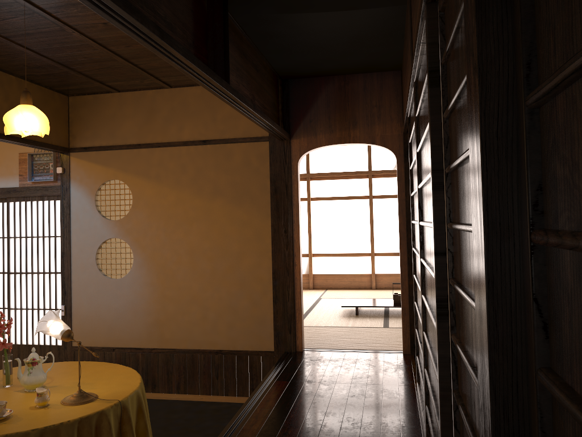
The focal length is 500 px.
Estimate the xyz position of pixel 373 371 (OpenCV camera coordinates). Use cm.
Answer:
(67, 135, 408)

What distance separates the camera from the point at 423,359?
8.73 feet

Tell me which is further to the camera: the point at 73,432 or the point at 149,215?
the point at 149,215

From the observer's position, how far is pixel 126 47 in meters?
3.90

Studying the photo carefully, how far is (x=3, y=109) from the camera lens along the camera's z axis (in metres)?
4.39

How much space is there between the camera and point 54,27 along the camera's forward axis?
11.4 ft

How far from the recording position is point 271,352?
15.7 feet

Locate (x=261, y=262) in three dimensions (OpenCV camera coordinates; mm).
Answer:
(-281, 563, 4834)

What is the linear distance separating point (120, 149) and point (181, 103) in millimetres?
790

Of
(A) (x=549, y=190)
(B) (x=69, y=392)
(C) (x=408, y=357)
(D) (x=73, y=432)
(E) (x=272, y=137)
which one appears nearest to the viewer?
(A) (x=549, y=190)

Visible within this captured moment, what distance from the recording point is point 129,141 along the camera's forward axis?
16.9ft

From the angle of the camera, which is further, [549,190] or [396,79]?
[396,79]

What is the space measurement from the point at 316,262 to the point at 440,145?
11.3 metres

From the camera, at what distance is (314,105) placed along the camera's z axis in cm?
478

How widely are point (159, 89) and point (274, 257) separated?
6.74 feet

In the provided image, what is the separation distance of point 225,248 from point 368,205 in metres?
8.48

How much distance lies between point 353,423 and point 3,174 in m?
4.50

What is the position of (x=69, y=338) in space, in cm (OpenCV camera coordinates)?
(-126, 76, 285)

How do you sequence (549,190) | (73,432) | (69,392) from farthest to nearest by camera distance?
(69,392), (73,432), (549,190)

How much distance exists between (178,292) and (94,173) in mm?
1521

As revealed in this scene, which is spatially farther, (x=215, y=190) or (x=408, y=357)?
(x=215, y=190)

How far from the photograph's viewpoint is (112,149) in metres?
5.16

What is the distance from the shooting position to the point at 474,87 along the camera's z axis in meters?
0.80
